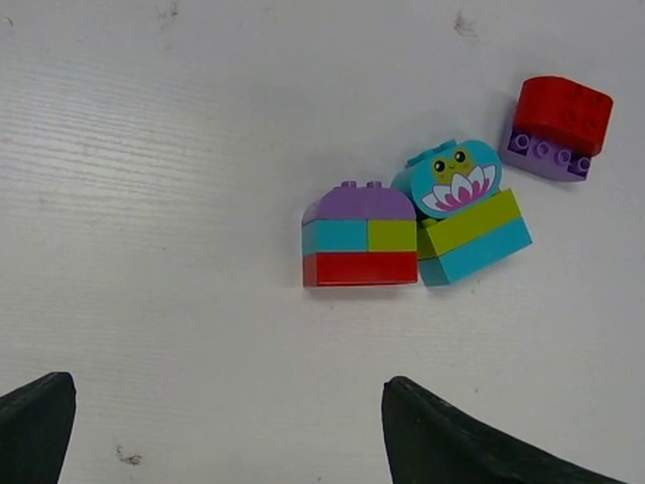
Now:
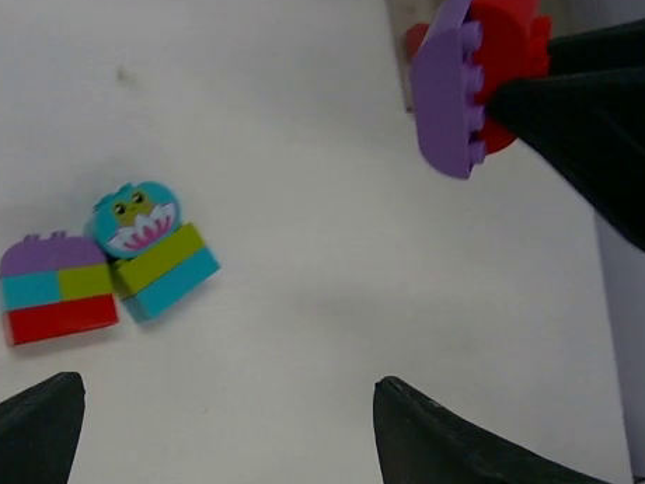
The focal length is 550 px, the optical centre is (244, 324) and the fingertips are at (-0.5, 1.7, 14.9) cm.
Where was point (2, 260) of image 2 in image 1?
[319, 202]
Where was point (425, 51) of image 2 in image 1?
out of view
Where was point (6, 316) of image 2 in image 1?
[311, 257]
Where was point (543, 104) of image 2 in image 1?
out of view
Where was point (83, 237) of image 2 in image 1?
[397, 190]
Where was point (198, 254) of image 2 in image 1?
[510, 225]
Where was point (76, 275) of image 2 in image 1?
[385, 228]
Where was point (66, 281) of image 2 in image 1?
[375, 232]
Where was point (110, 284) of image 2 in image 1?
[415, 242]
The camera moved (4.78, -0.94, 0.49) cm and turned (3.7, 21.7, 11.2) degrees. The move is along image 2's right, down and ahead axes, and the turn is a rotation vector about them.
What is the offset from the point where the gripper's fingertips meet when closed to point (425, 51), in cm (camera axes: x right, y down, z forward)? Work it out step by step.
Same point in image 1: out of view, so can't triangulate
Depth by eye ~ 18.9 cm
Right of the camera = (x - centre x) * depth / focal length = (425 - 244) * 18.9 / 550 = 6.2 cm
Down from the camera = (y - centre y) * depth / focal length = (51 - 324) * 18.9 / 550 = -9.4 cm
From the fingertips = (right, down, depth) - fingertips = (6.2, -9.4, 18.9) - (-0.5, 1.7, 14.9) = (6.7, -11.1, 4.0) cm
Between the fingers? no
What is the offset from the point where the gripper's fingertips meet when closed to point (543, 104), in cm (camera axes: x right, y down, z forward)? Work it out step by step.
Same point in image 1: out of view, so can't triangulate
Depth by eye ~ 19.5 cm
Right of the camera ~ 10.8 cm
Down from the camera ~ -7.9 cm
From the fingertips = (right, down, depth) - fingertips = (10.8, -7.9, 19.5) - (-0.5, 1.7, 14.9) = (11.3, -9.6, 4.6) cm
Between the fingers? no
